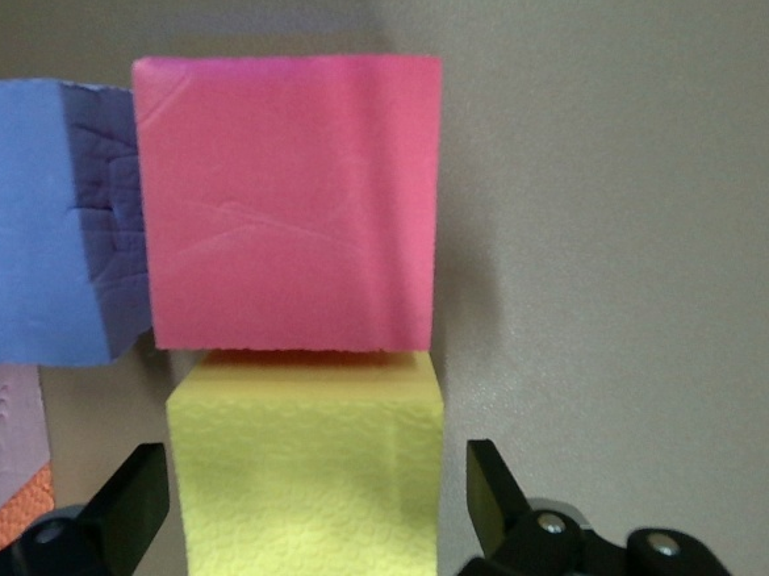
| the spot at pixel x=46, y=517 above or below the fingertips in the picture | below |
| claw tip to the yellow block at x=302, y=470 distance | 5.7cm |
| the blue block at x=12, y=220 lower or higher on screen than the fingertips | higher |
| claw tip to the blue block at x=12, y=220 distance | 10.9cm |
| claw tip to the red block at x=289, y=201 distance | 9.6cm |
